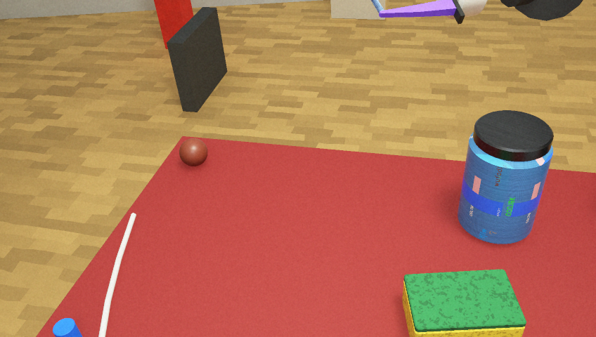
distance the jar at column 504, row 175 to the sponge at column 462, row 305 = 139 millimetres
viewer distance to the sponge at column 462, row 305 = 485 millimetres
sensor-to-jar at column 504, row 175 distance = 530 millimetres
